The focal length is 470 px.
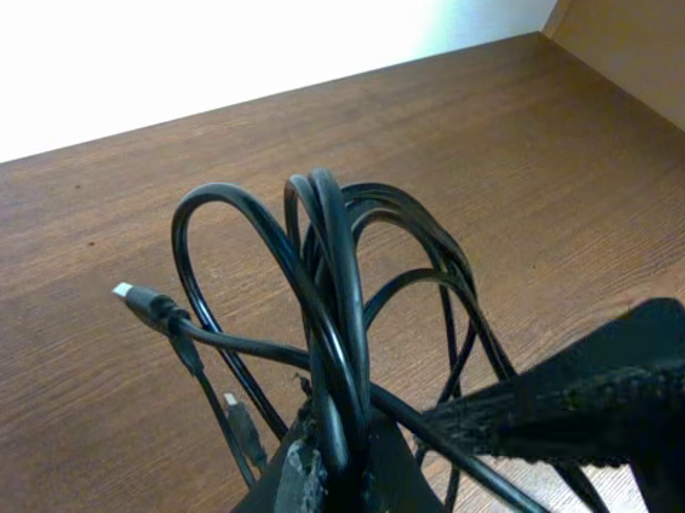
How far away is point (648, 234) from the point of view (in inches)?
20.35

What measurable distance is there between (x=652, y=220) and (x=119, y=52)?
594mm

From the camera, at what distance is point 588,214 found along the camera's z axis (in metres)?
0.519

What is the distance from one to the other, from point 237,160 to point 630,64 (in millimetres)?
644

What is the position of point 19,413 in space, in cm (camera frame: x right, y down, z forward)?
(-20.8, 10.2, 30.1)

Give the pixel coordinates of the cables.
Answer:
(326,271)

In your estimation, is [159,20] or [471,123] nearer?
[159,20]

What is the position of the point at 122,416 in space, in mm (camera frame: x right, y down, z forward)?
(-147, 107, 310)

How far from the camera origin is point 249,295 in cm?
38.2

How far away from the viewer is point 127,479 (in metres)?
0.289

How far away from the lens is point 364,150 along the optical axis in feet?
1.699

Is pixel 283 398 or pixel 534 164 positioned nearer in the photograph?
pixel 283 398

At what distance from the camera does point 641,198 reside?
0.555 m

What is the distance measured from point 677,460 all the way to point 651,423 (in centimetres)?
1.3

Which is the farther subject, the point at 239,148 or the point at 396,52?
the point at 396,52

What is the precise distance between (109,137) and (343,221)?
46.2 centimetres

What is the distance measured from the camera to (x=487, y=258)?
1.479ft

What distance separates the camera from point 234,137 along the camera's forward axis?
1.623 feet
